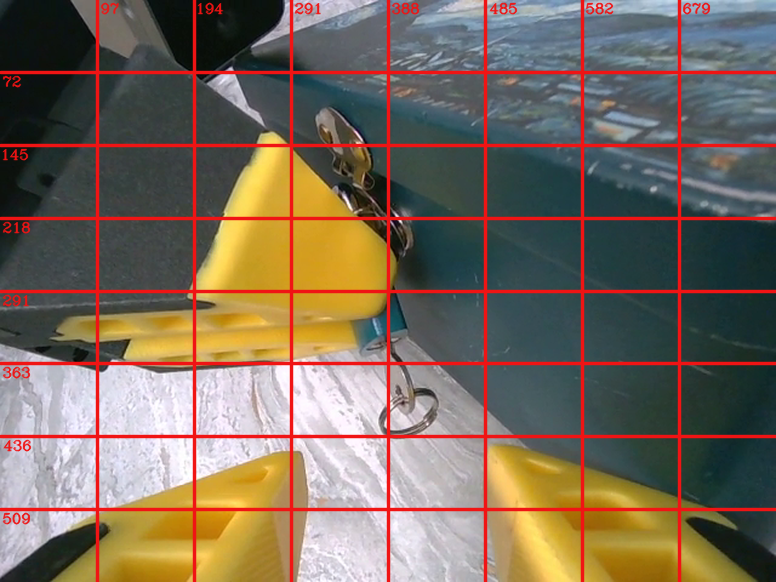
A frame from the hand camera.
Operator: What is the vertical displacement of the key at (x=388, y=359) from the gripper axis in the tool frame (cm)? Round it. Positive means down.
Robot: -1
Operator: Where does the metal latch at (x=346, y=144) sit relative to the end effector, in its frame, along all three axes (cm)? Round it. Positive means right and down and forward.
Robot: (-1, -6, 3)
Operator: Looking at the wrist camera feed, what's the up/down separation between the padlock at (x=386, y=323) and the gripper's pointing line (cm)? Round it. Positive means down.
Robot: -2
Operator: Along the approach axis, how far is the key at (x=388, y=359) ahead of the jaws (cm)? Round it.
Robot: 2
